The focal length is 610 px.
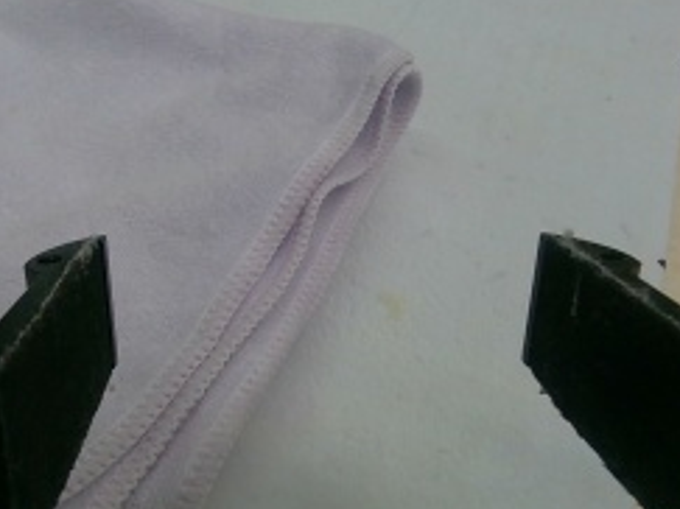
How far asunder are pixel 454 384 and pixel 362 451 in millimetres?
33

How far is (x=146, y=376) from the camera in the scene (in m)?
0.160

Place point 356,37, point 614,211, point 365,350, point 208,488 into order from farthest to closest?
point 614,211, point 356,37, point 365,350, point 208,488

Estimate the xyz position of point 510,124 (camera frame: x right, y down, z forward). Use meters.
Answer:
(0.066, -0.051, 0.250)

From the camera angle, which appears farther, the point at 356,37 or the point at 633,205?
the point at 633,205

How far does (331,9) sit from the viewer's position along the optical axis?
302mm

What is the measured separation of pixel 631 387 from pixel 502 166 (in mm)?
160

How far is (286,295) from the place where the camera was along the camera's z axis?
0.186 m

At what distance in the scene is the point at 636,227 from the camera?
218mm

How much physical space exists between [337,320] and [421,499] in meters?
0.055

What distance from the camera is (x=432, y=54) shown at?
0.918ft

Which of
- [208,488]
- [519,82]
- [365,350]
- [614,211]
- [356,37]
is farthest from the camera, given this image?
[519,82]

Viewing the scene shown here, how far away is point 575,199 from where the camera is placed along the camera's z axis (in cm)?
22.5

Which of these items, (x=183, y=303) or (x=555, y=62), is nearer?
(x=183, y=303)

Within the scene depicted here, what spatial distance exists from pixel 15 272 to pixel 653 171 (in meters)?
0.225

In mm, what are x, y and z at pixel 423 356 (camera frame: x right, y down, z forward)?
(23, 29, 177)

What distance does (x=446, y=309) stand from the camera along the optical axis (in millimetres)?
188

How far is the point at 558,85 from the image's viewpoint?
0.271m

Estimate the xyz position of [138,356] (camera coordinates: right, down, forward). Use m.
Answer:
(-0.057, 0.029, 0.165)

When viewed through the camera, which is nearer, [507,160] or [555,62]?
[507,160]

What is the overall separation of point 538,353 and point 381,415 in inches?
2.70

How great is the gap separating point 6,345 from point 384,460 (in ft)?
0.368

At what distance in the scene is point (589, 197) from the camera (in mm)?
227
